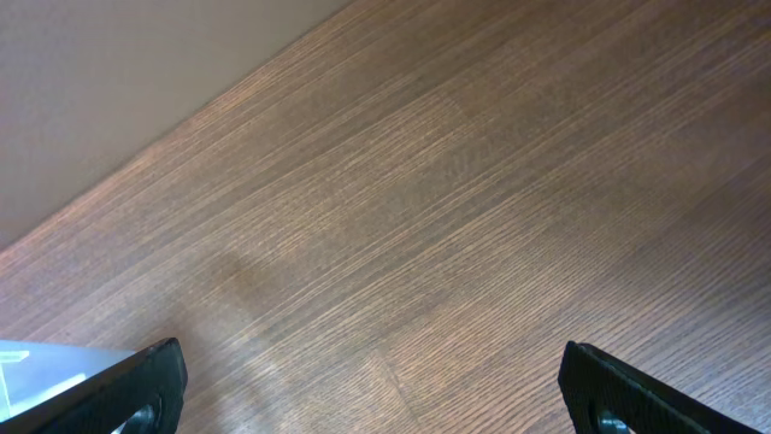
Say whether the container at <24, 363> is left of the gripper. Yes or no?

yes

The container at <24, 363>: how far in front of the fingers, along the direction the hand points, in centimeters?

17.7

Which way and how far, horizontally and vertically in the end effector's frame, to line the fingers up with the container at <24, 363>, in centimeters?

30.9 left, 18.3 down

